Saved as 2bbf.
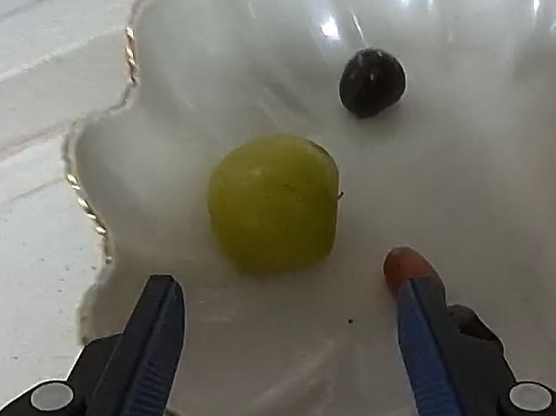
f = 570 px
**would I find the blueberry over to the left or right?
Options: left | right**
right

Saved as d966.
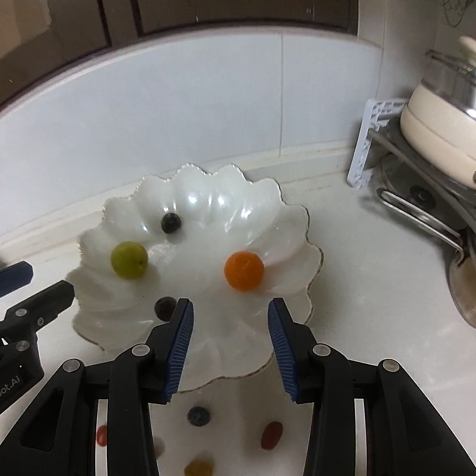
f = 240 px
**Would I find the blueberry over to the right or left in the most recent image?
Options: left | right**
left

